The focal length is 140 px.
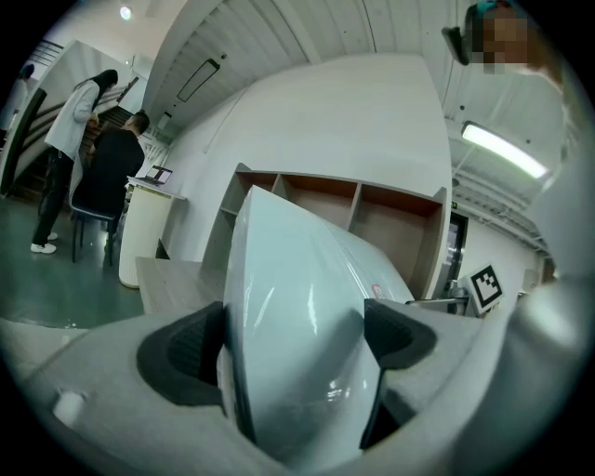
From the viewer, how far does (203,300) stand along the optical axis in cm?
42.0

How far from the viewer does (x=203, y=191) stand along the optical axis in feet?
3.403

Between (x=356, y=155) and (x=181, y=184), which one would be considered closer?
(x=356, y=155)

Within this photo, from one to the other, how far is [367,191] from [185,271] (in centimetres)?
81.2

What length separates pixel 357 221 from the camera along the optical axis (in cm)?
49.6

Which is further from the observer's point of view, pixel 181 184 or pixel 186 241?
pixel 181 184

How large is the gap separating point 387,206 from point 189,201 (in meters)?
1.561

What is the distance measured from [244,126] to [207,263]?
1.127 meters

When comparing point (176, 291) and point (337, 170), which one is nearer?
point (176, 291)

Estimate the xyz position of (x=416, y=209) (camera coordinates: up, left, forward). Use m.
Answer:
(0.090, -0.388, 0.376)

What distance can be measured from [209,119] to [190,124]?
1.482 m

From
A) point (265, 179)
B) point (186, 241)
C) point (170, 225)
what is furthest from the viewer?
point (170, 225)

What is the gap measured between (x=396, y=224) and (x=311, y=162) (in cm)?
46.5

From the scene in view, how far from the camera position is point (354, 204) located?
382 millimetres

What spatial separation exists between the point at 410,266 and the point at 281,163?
0.754 meters

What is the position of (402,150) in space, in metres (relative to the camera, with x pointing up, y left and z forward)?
(0.369, -0.442, 0.457)

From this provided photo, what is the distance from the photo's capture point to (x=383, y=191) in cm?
37.3

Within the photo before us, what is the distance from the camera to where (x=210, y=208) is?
0.929 m

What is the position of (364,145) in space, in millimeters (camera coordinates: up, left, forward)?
(413, -303, 531)

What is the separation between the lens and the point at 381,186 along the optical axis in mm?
354

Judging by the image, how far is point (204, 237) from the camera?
0.905 metres

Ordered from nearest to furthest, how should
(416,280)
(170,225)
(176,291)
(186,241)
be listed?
(416,280) < (176,291) < (186,241) < (170,225)

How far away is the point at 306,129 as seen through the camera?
0.684m
